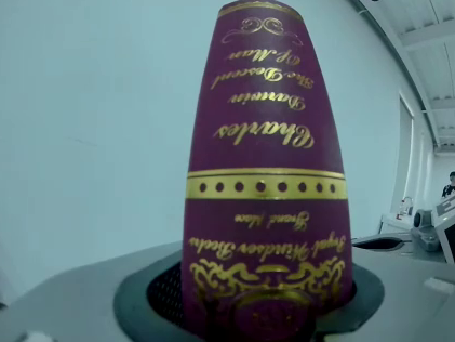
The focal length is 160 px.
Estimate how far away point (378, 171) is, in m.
1.142
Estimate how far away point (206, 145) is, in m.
0.070
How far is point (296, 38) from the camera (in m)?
0.081
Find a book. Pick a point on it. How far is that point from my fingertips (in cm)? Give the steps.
Where the fingertips would meet: pixel (262, 235), depth: about 11.0 cm
Book: pixel (264, 155), depth: about 6.2 cm
Ahead = object depth - fingertip depth = 6.2 - 11.0 = -4.8 cm
Right of the fingertips: about -0.3 cm
Down from the fingertips: about -5.5 cm
Straight-line distance = sqrt(ahead^2 + right^2 + down^2) = sqrt((-4.8)^2 + (-0.3)^2 + (-5.5)^2) = 7.3 cm
